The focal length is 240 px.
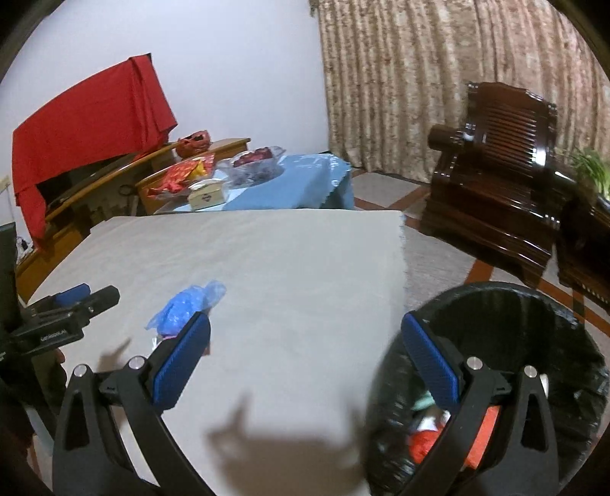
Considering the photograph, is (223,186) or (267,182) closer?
(223,186)

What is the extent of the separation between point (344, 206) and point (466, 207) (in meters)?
0.643

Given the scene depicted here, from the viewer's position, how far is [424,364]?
8.0 centimetres

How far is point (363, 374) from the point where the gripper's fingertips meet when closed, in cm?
15.5

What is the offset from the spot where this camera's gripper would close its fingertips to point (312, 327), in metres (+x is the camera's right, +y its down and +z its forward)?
(0.008, 0.064, 0.163)

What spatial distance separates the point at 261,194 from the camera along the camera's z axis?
70.1 cm

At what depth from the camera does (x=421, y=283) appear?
3.155 ft

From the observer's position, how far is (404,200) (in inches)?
64.18

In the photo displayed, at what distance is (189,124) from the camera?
4.754 feet

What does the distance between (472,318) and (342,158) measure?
248.8 cm

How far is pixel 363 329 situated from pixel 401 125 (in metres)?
2.089

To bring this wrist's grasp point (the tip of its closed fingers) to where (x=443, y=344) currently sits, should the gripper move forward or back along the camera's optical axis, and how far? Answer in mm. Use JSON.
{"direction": "back", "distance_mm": 53}

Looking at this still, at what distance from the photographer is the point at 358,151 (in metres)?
2.258

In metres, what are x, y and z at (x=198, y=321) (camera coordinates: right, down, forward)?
(-0.050, 0.033, 0.097)

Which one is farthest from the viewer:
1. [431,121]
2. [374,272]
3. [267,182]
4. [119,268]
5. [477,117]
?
[431,121]

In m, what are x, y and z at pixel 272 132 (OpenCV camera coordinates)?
(-0.312, -1.106, 1.979)

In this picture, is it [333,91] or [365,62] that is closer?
[365,62]

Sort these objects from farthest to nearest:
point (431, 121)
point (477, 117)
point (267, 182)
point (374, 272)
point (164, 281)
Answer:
point (431, 121), point (477, 117), point (267, 182), point (164, 281), point (374, 272)

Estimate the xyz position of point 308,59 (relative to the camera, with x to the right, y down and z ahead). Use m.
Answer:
(0.022, -1.971, 1.825)

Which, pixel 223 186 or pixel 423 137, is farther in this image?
pixel 423 137

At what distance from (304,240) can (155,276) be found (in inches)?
13.07

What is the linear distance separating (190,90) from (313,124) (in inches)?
53.02

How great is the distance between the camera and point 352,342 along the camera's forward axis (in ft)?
0.873

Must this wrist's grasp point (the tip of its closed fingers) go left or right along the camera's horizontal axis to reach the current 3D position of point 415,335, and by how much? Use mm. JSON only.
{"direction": "right", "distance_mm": 48}

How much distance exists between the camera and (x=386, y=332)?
269mm

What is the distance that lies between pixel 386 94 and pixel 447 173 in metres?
1.219

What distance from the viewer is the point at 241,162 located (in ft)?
2.548
